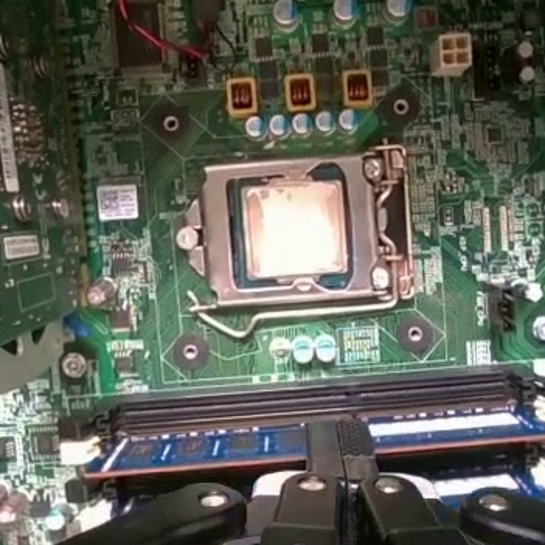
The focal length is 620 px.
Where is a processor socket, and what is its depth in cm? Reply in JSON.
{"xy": [305, 232], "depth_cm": 19.8}
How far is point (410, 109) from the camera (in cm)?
19.9
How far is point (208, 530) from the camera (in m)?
0.103
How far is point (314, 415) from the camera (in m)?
0.199
